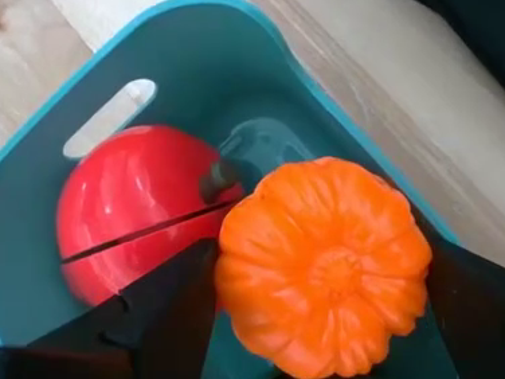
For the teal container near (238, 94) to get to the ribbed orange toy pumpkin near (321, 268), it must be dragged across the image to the right.
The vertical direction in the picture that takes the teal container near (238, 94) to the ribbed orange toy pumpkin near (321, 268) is down.
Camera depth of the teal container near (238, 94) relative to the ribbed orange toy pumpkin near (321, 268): farther.
